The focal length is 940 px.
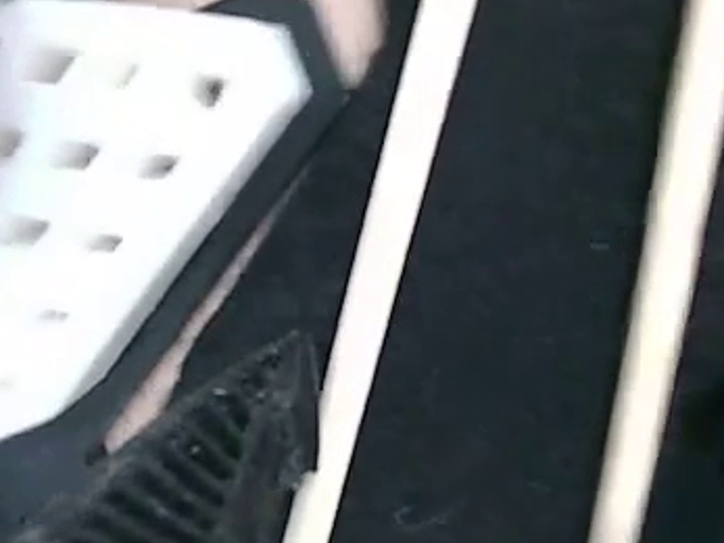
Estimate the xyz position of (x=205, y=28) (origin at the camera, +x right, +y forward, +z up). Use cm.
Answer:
(-1.6, 9.8, 2.5)

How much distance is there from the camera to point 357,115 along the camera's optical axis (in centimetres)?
11.5

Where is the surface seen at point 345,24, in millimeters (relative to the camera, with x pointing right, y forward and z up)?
(-2, 113, 30)

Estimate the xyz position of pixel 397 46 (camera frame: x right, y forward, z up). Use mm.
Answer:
(4, 113, 27)

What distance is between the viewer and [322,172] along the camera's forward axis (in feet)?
0.39

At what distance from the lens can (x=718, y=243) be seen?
114 millimetres

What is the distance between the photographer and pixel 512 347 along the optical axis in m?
0.12

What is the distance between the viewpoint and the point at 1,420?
0.11 meters

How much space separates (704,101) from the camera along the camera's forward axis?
0.11 m

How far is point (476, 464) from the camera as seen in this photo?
125mm

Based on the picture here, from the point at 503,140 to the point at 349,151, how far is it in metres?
0.02

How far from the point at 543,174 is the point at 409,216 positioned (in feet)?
0.06

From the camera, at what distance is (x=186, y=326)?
0.12 metres

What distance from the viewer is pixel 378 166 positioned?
0.12 meters

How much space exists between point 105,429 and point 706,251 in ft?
0.26

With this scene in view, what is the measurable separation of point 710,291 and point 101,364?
0.07 meters

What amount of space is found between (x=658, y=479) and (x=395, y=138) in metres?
0.06
